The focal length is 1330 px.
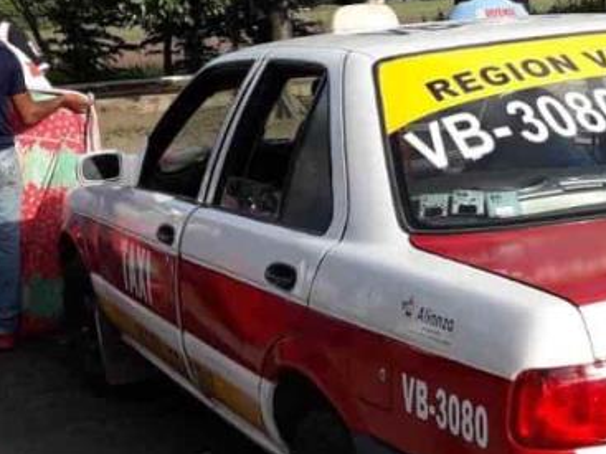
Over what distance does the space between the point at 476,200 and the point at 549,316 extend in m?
0.82

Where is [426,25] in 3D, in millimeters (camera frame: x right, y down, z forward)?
(424, -689, 4549)

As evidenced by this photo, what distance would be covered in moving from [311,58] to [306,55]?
68 mm

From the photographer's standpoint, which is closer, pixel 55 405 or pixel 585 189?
pixel 585 189

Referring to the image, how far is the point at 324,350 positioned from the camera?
351 centimetres

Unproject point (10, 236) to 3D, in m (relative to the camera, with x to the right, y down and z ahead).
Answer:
(-1.53, 0.05, 7.00)

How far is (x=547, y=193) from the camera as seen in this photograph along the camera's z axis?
3.56 meters

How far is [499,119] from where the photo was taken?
146 inches

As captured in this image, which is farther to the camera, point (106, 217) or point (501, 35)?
point (106, 217)

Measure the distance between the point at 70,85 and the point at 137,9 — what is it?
7.77 metres

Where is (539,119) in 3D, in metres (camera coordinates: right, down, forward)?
(0.66, -0.30, 3.70)

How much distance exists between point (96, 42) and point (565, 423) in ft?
68.4

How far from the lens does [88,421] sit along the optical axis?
6043mm

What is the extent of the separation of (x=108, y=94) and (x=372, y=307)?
17488 millimetres

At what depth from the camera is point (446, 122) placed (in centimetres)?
369

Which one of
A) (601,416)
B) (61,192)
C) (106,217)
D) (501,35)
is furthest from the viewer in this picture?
(61,192)

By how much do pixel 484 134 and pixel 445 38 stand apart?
0.46m

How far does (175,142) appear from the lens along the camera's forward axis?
17.1 ft

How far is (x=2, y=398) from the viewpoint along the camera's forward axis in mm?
6452

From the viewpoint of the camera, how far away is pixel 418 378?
3074mm

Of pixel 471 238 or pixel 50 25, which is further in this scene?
pixel 50 25

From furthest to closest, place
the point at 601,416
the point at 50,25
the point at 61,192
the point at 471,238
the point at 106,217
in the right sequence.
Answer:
the point at 50,25, the point at 61,192, the point at 106,217, the point at 471,238, the point at 601,416

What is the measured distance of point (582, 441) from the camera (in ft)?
9.07
